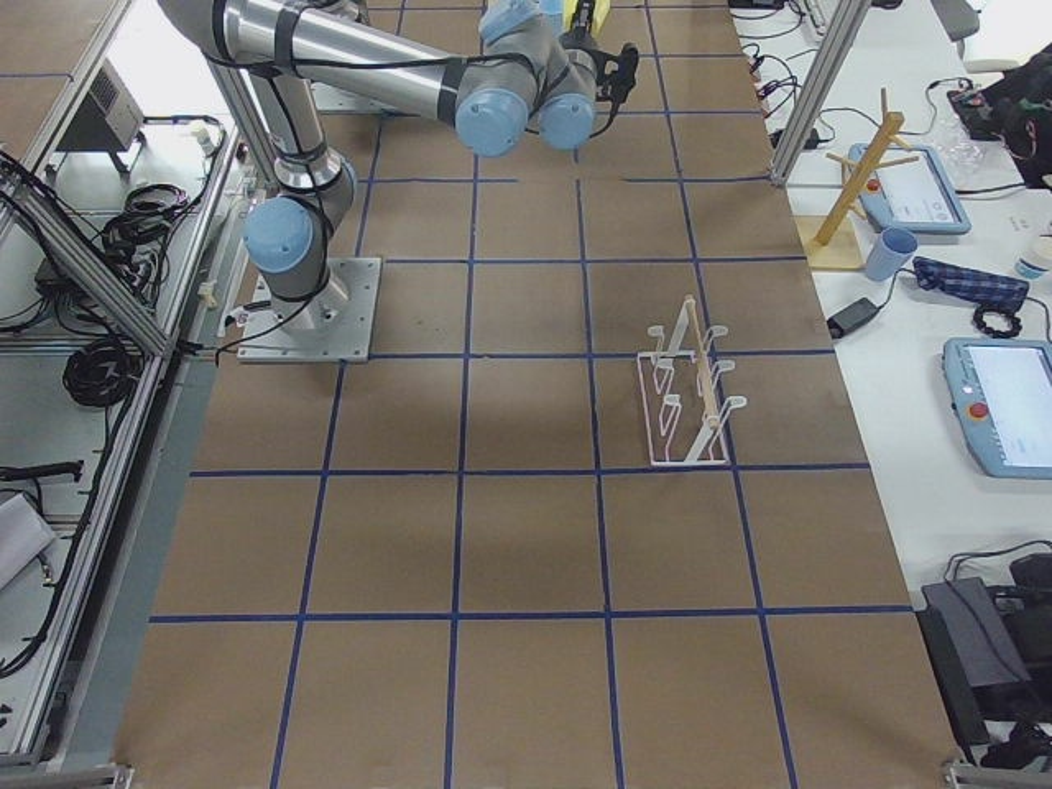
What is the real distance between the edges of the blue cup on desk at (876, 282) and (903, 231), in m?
0.12
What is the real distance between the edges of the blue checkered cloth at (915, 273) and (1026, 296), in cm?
23.3
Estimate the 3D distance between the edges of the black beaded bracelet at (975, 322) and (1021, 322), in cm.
9.5
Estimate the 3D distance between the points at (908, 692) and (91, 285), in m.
2.05
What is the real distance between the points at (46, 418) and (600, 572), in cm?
183.2
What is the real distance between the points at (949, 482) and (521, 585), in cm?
82.4
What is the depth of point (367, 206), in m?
1.38
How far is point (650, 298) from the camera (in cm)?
125.1
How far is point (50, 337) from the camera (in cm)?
198.3
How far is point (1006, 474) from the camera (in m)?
1.11
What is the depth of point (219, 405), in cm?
113.0
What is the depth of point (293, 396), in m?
1.14
